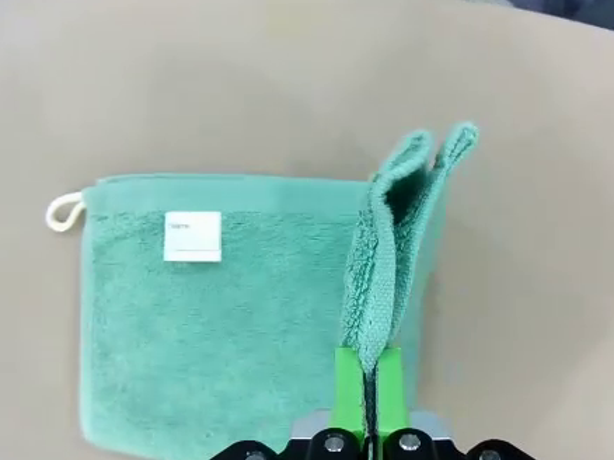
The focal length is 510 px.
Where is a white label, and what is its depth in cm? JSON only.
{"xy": [192, 234], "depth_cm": 29.2}
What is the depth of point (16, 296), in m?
0.285
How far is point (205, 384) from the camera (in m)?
0.292
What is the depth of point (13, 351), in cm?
28.4
